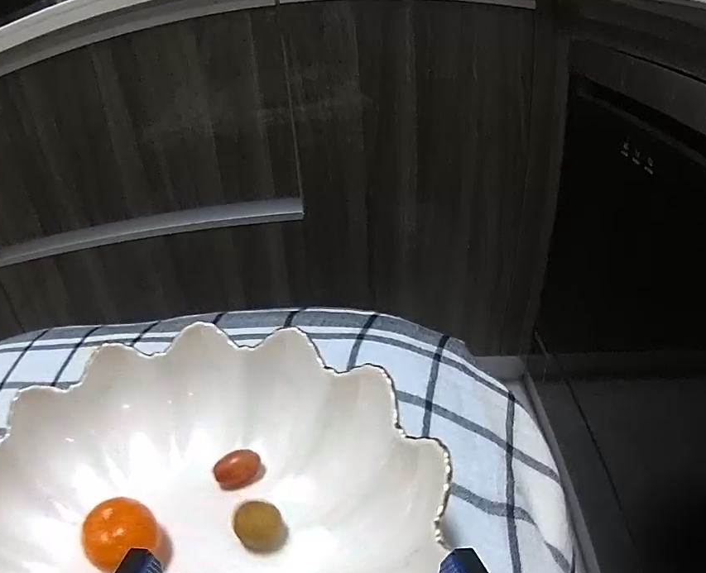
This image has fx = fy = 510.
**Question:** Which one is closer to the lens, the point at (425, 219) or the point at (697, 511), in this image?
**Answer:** The point at (697, 511)

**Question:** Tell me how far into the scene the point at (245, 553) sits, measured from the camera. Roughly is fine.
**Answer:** 24 centimeters

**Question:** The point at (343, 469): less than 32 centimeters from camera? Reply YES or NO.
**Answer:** YES

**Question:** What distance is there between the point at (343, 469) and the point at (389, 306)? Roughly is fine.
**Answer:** 66 centimeters

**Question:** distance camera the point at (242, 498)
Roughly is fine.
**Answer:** 27 centimeters

